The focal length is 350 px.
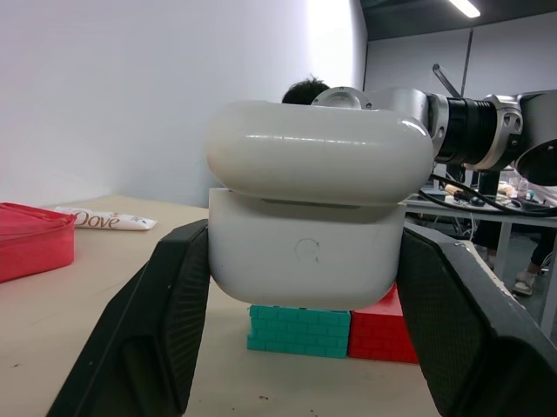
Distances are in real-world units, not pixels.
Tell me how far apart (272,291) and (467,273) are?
45 mm

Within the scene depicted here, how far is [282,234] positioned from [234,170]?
0.021 metres

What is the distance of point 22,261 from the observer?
0.339m

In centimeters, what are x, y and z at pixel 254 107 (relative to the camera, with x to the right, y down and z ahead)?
(-0.5, -2.4, 7.8)

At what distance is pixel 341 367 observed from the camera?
233 mm

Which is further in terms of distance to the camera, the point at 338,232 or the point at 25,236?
the point at 25,236

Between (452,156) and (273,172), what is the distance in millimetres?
268

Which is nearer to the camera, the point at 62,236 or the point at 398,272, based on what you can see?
the point at 398,272

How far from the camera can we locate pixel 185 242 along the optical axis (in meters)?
0.079

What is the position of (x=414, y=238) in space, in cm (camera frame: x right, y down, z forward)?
(3.5, 0.7, 8.5)

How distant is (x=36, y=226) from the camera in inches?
13.72

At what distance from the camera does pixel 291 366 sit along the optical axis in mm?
233

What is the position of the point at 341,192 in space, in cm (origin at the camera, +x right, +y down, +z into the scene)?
(1.5, -0.4, 7.6)

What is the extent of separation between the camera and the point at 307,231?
0.084 m

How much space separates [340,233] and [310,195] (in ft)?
0.044

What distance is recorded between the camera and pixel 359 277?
0.085m

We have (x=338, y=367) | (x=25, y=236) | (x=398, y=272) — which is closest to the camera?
(x=398, y=272)

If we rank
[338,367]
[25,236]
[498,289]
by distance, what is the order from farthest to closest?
1. [25,236]
2. [338,367]
3. [498,289]

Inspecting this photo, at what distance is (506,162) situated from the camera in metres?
0.290

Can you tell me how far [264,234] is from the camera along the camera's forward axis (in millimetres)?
85

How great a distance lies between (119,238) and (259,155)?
49.9 centimetres

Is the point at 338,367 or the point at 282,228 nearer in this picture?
the point at 282,228
